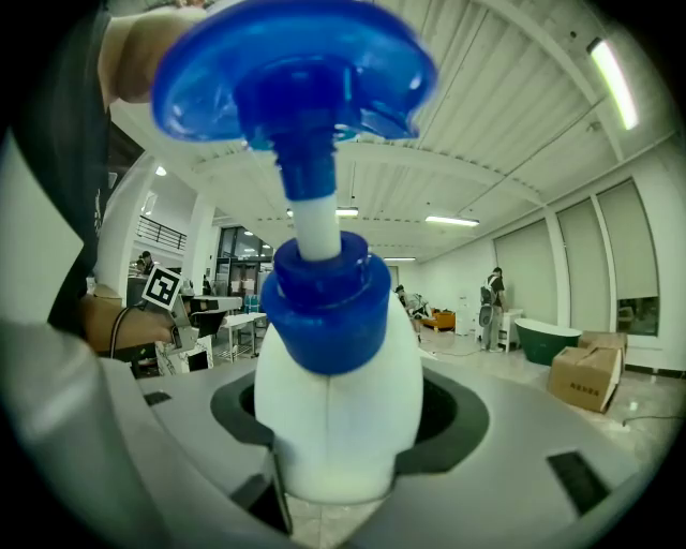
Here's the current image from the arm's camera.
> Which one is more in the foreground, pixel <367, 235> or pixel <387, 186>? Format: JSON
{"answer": "pixel <387, 186>"}
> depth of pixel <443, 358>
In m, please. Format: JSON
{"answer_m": 2.49}
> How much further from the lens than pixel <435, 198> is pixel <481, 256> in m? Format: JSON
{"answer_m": 0.99}
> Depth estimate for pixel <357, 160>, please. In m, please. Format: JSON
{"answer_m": 1.57}
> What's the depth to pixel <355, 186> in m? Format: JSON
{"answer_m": 2.30}
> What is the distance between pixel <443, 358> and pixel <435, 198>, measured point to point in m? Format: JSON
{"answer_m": 2.87}
